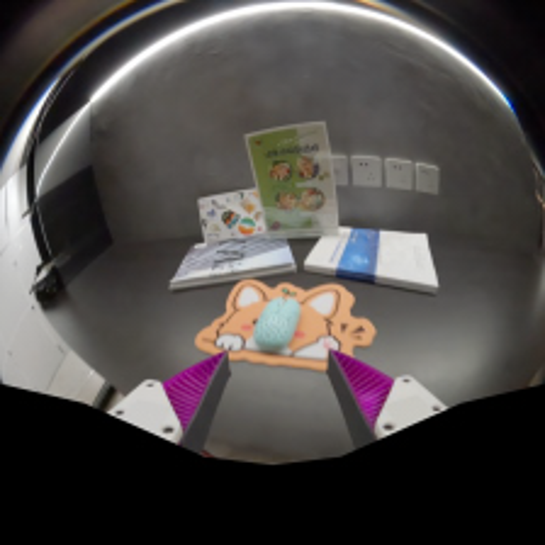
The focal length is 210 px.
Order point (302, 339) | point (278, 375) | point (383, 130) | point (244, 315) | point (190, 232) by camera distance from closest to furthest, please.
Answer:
1. point (278, 375)
2. point (302, 339)
3. point (244, 315)
4. point (383, 130)
5. point (190, 232)

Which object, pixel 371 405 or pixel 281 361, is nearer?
pixel 371 405

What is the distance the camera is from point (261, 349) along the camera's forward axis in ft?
0.981

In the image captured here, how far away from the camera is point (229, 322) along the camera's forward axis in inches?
14.11

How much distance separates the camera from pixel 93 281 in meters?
0.595

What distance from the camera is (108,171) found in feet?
2.229

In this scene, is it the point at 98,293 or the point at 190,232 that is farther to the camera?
the point at 190,232

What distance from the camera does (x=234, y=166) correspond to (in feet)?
1.952

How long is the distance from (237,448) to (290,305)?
229 millimetres

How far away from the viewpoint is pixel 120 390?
0.238 meters

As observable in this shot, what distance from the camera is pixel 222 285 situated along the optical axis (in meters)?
0.465

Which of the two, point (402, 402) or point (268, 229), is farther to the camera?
point (268, 229)

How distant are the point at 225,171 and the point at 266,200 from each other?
0.608ft

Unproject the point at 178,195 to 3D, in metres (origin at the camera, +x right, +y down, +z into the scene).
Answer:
(-0.343, -0.277, 0.687)

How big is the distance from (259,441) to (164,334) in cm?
26.3

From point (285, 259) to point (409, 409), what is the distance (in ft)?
1.480

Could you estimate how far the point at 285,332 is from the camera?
0.295m

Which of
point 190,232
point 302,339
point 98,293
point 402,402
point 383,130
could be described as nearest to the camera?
point 402,402

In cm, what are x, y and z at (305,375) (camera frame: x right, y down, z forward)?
(4.3, 13.9, 26.0)

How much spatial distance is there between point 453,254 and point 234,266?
0.623 metres

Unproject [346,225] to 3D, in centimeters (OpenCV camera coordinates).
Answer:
(22.7, -14.5, 61.9)

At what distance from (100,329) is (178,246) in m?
0.413

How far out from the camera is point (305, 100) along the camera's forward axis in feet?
1.443
